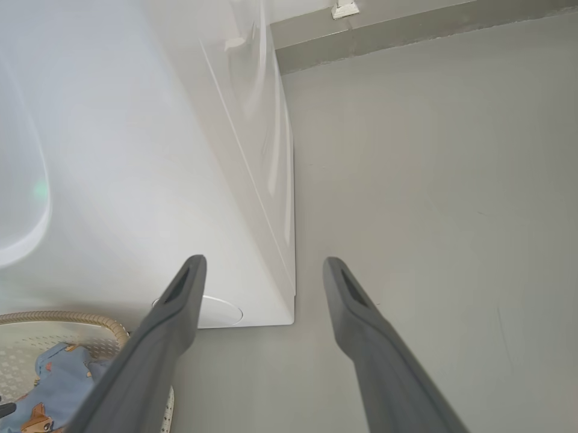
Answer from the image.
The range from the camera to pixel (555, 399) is 29.8 centimeters.
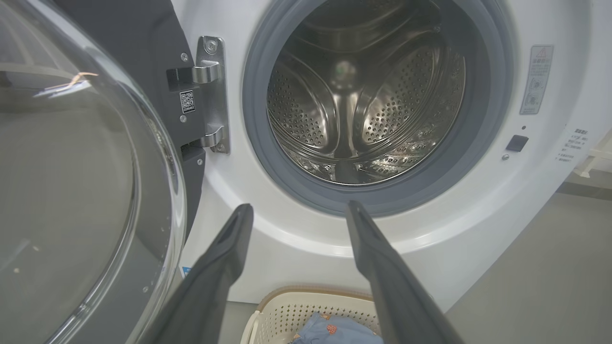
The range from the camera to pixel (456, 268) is 42.1 centimeters.
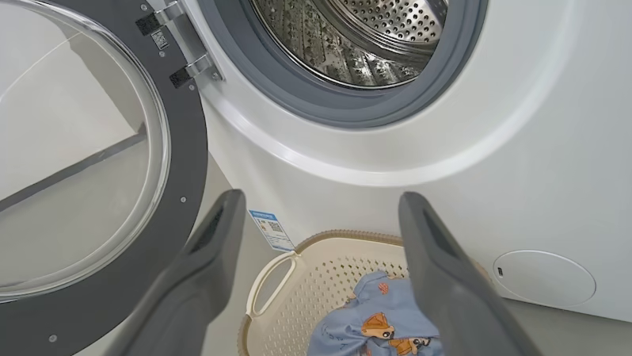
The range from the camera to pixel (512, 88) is 33.6 centimeters.
